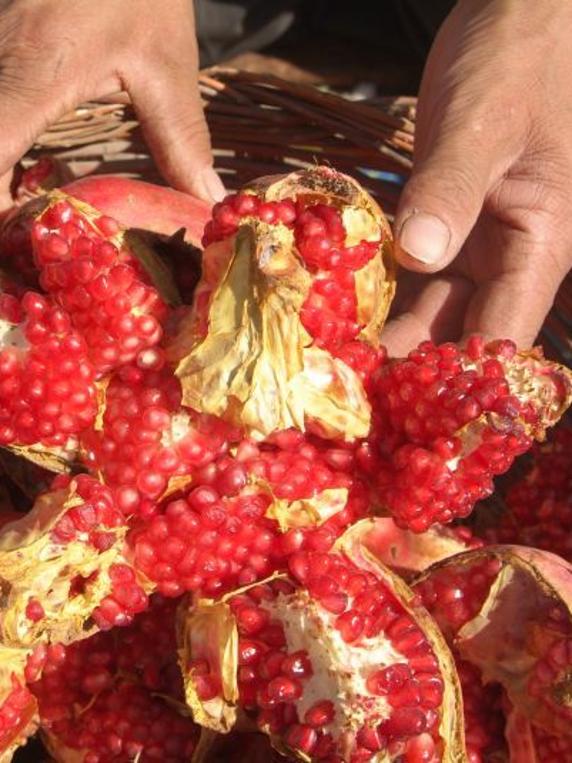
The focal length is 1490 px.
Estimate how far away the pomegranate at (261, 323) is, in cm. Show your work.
Edge pixels: (326, 168), (328, 440)
Actual size ≈ 9.0 cm
Size in pixels = √((328 - 326)² + (440 - 168)²) = 272 px
Depth = focal length · actual size / size in pixels = 1490 · 9.0 / 272 = 49.3 cm
